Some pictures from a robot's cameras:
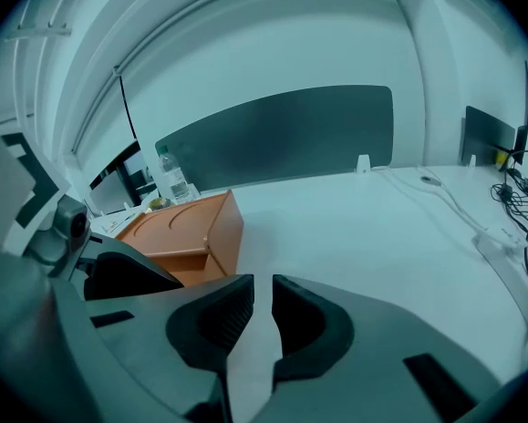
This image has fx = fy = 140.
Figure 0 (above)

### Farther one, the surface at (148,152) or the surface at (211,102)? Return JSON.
{"estimate": "surface at (148,152)"}

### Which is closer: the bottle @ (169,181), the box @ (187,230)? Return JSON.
{"estimate": "box"}

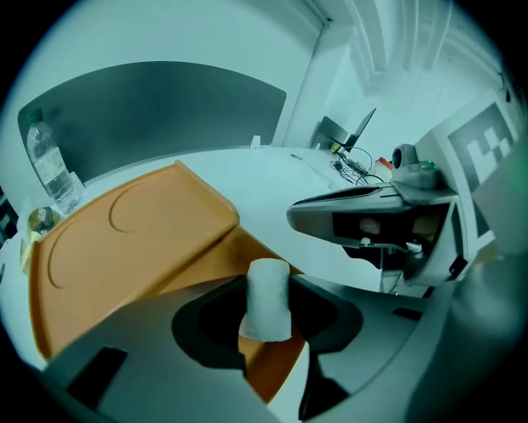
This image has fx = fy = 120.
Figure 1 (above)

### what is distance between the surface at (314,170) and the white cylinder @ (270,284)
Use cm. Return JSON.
{"estimate_cm": 53.1}

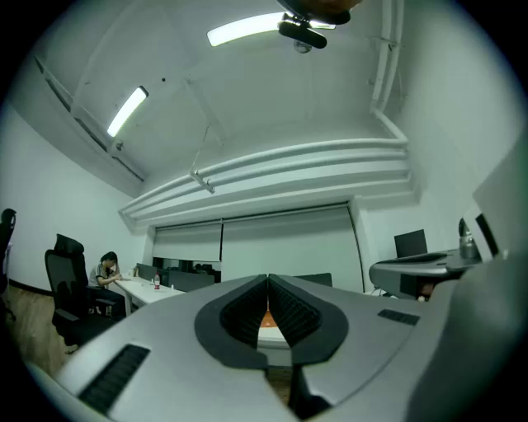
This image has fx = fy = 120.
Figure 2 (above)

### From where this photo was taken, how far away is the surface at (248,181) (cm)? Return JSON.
{"estimate_cm": 157.9}

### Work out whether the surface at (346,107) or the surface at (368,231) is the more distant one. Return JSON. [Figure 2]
{"estimate": "surface at (346,107)"}

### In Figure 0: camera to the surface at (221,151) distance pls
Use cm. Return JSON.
{"estimate_cm": 41.0}

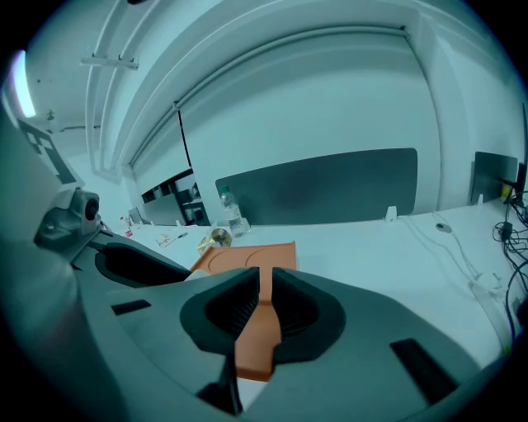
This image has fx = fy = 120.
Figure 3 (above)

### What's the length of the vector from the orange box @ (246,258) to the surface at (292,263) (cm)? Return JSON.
{"estimate_cm": 10.8}

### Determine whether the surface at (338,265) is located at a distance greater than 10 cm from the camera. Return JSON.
{"estimate": true}

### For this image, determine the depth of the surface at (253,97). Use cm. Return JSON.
{"estimate_cm": 59.6}

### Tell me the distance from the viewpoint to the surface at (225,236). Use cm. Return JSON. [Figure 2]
{"estimate_cm": 173.9}

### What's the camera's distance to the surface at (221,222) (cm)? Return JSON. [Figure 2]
{"estimate_cm": 180.6}

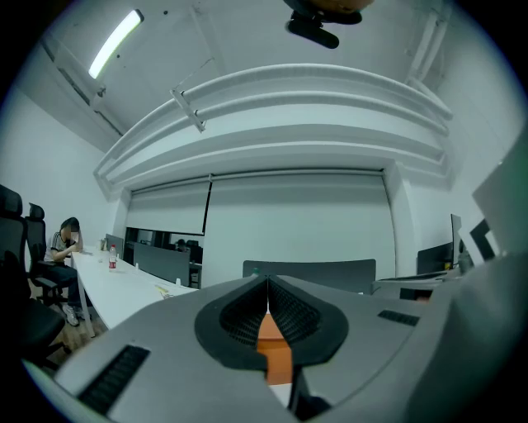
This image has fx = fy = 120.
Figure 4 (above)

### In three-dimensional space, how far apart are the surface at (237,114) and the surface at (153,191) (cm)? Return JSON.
{"estimate_cm": 156.1}

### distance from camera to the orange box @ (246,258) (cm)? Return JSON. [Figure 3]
{"estimate_cm": 28.0}

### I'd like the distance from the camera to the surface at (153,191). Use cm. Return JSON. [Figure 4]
{"estimate_cm": 144.1}

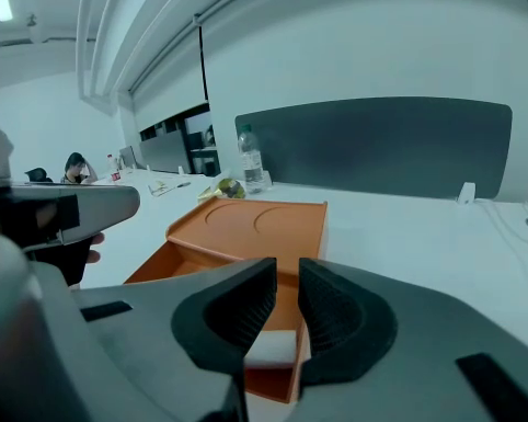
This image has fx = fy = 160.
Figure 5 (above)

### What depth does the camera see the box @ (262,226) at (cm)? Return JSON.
{"estimate_cm": 26.2}

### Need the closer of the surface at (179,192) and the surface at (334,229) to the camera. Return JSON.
{"estimate": "surface at (334,229)"}

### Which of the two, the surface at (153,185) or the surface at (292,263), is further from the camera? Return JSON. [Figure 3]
{"estimate": "surface at (153,185)"}

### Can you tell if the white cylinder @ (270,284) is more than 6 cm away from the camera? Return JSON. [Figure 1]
{"estimate": true}

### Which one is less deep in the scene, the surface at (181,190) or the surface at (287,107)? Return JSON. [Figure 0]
{"estimate": "surface at (287,107)"}

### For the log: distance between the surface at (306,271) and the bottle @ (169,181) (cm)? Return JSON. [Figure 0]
{"estimate_cm": 48.3}

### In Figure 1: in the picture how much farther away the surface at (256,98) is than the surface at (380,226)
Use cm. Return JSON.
{"estimate_cm": 26.7}

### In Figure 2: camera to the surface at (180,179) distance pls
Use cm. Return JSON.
{"estimate_cm": 130.5}

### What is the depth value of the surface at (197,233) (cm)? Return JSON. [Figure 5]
{"estimate_cm": 27.1}

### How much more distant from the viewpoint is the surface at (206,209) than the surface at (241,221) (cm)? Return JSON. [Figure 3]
{"estimate_cm": 54.8}

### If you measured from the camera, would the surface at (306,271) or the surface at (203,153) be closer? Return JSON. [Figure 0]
{"estimate": "surface at (306,271)"}

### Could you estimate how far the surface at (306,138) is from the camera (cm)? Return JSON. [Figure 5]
{"estimate_cm": 42.2}

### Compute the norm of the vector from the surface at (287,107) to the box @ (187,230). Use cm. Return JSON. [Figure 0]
{"estimate_cm": 37.3}

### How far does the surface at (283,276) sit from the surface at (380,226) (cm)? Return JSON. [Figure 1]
{"estimate_cm": 8.1}

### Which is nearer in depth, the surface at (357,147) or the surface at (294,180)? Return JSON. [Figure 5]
{"estimate": "surface at (357,147)"}

